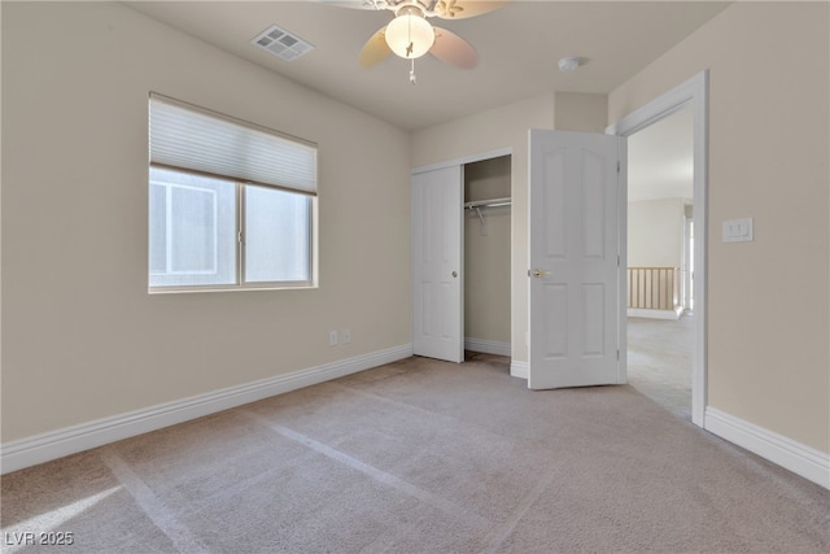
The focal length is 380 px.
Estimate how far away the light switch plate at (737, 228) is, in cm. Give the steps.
Edges: (722, 230), (753, 230)
True size ~ 17.1 cm
Size in pixels = 753 - 722 = 31 px
Depth = focal length * true size / size in pixels = 380 * 17.1 / 31 = 209.6 cm
